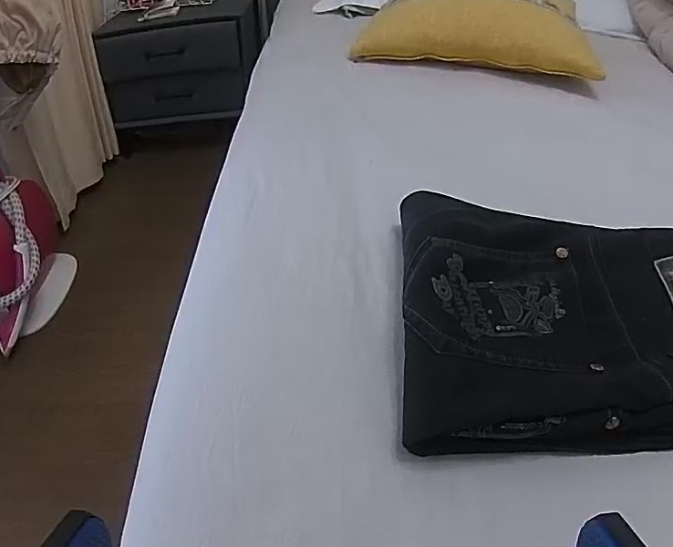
Roughly how far is pixel (562,545) from pixel (263,217) in the actual scene?
31.9 centimeters
Which one is farther, camera-wise: pixel (263,217) or pixel (215,495)?
pixel (263,217)
between pixel (269,213) and pixel (359,294) which is further from camera
pixel (269,213)
Pixel (461,115) is how far from the camera?
63.1 centimeters
Find the real distance, not the image one, between pixel (394,483) and pixel (461,115).
49.3 centimeters
Guess how far pixel (394,483) is from the lens.
24.4 centimeters
is pixel (562,545) further away than 42 centimeters from cam
True or false?
false
